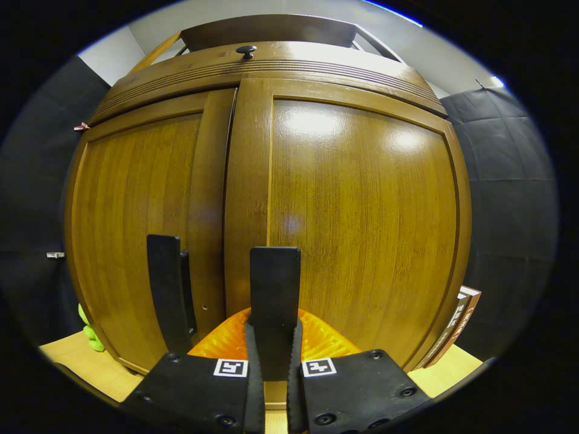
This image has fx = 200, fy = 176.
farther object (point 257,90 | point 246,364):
Point 257,90.
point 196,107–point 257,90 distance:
7.1 cm.
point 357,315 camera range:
15.5 cm.
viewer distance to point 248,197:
14.8 cm.
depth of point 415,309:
16.0 cm.
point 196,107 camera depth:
16.1 cm.
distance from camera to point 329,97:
15.4 cm.
